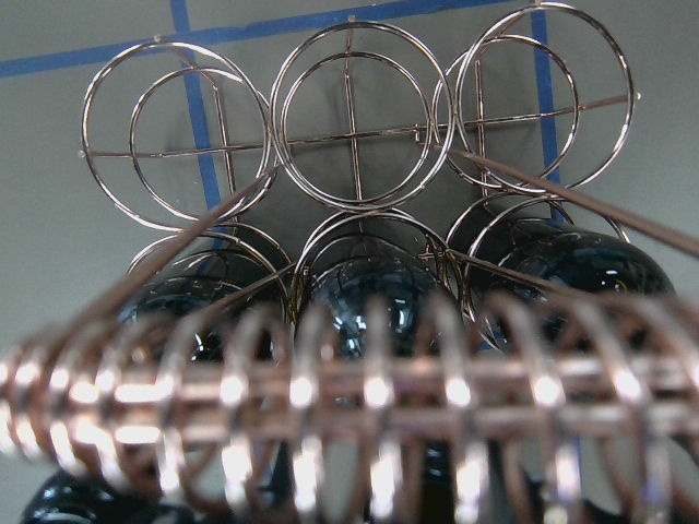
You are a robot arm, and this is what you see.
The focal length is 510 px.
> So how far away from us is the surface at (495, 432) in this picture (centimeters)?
10.9 cm.
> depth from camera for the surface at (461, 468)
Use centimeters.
11.4 cm.
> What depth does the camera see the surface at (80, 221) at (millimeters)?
354 mm.
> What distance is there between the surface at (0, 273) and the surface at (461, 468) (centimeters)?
36.8 cm.
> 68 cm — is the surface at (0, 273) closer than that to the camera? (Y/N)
Y.
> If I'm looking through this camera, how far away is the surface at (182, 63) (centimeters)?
34.0 cm.
